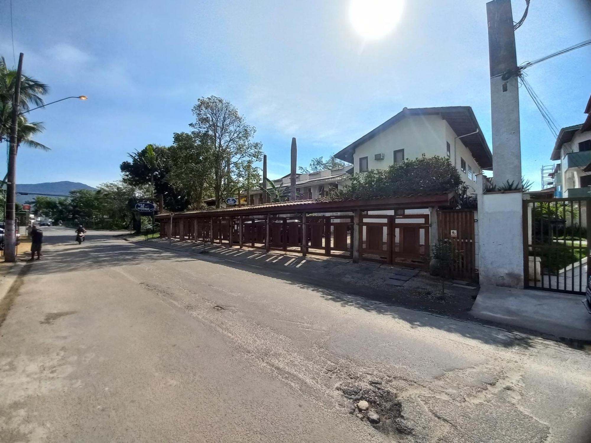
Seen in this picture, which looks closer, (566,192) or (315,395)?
(315,395)

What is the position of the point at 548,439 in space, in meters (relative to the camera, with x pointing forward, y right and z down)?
(2.40, 2.15, 1.86)

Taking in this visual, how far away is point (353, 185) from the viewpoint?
1209 centimetres

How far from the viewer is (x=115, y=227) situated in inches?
2443

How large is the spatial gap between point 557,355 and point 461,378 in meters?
2.08

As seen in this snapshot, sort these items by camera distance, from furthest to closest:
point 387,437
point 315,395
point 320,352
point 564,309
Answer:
point 564,309
point 320,352
point 315,395
point 387,437

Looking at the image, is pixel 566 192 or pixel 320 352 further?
pixel 566 192

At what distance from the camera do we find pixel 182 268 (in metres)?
11.5

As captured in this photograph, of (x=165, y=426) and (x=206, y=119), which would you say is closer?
(x=165, y=426)

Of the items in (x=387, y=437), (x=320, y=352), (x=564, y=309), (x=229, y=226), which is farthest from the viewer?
(x=229, y=226)

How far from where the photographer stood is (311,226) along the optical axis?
1438 centimetres

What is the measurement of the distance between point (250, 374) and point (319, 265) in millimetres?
8592

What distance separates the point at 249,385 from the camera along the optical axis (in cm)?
313

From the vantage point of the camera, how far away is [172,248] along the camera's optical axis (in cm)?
2148

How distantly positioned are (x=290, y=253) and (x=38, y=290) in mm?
10074

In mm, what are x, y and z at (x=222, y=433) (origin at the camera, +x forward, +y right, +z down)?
(2414, -622, 1816)

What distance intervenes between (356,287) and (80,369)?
690cm

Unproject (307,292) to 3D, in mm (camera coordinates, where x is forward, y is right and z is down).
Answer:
(7816, 340, 1971)

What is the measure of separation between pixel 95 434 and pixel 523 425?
3.82 meters

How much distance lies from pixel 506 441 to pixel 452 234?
754 cm

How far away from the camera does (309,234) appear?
14.9m

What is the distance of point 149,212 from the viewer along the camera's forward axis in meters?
28.1

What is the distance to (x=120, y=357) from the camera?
3.81 m
